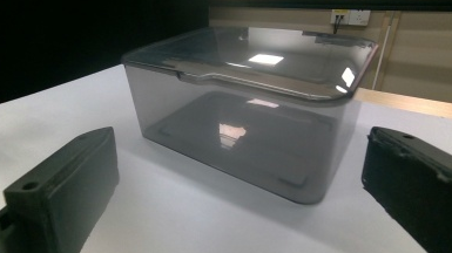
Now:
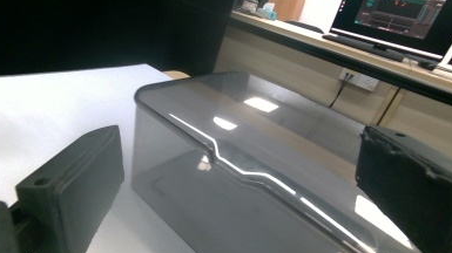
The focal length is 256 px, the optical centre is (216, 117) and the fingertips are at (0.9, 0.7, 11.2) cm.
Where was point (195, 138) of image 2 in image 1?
[167, 68]
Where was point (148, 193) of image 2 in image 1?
[157, 137]
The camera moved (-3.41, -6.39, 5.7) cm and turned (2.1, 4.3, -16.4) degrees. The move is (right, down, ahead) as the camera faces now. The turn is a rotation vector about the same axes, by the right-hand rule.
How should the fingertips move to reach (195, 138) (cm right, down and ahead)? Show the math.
Same point in image 1: (167, 68)
Lens distortion: small
Without the rotation = (167, 68) rotated by (-2.1, -4.3, 16.4) degrees = (162, 62)
Disparity in y = 62 - 138 = -76 px
Pixels from centre = 62 - 117 = -55 px
Depth = (focal length * move down - pixels from centre * move ahead) / disparity = (256 * (-6.39) - (-55) * 5.7) / (-76) = (-1635.84 - (-313.5)) / (-76) = -1322.34 / (-76) = 17.4 cm
Right of the camera = (x - centre x) * depth / focal length = (195 - 216) * 17.4 / 256 = -1.4 cm
Down from the camera = (y - centre y) * depth / focal length = (138 - 117) * 17.4 / 256 = 1.4 cm
From the fingertips = (right, down, depth) - fingertips = (-1.4, 1.4, 17.4) - (0.9, 0.7, 11.2) = (-2.3, 0.7, 6.2) cm
Between the fingers? no
